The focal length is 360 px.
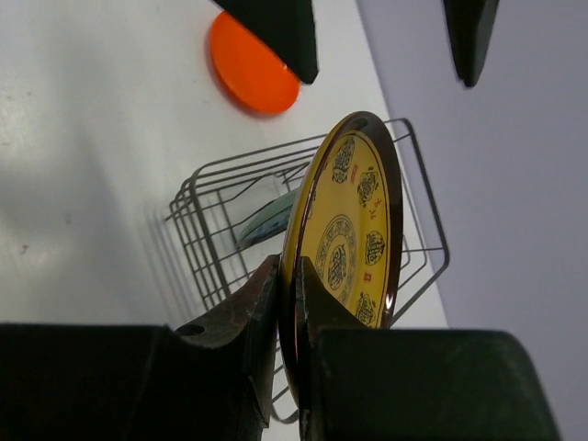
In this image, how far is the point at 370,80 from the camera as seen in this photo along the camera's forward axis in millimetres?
715

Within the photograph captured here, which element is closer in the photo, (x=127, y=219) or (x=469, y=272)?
(x=127, y=219)

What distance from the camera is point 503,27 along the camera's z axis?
576 millimetres

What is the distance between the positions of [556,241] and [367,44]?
0.507m

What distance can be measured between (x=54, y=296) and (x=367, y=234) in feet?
0.914

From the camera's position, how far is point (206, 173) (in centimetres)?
43.3

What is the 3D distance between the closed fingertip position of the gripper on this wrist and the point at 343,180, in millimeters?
61

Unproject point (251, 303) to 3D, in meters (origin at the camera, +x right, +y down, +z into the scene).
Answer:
(-0.013, 0.022, 0.092)

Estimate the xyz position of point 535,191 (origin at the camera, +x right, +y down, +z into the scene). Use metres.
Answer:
(0.397, -0.045, 0.608)

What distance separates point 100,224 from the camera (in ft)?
1.134

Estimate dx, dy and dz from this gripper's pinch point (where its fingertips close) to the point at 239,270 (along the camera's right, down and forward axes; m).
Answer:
(-0.071, 0.045, 0.292)

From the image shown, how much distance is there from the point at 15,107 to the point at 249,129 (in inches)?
9.91

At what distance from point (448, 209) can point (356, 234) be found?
574mm

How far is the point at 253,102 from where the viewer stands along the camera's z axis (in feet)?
1.600

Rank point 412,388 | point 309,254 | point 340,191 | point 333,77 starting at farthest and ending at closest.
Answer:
1. point 333,77
2. point 340,191
3. point 309,254
4. point 412,388

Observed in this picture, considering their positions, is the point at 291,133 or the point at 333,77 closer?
the point at 291,133

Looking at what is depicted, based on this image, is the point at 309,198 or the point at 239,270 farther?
the point at 239,270

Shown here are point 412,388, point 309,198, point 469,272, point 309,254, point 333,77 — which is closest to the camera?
point 412,388

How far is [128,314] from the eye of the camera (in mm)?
350

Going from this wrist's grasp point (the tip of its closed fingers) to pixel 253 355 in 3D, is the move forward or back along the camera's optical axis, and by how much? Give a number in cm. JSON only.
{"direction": "back", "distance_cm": 8.8}

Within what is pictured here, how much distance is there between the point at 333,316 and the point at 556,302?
71.7 cm

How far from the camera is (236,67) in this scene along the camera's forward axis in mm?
482

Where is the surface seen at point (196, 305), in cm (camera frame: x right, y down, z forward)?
(-11.7, 9.7, 39.9)

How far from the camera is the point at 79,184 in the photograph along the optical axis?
1.111 ft

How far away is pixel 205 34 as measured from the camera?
46.2 centimetres

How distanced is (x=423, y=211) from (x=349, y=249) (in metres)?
0.595

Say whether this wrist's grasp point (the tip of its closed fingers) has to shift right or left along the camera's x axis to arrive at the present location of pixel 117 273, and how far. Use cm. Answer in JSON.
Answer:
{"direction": "left", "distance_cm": 17.5}
